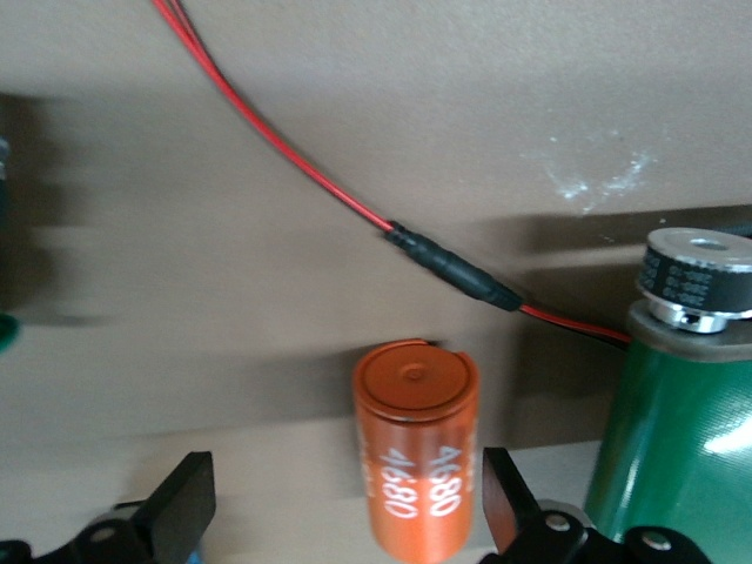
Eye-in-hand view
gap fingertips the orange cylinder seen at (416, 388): 3.5 cm
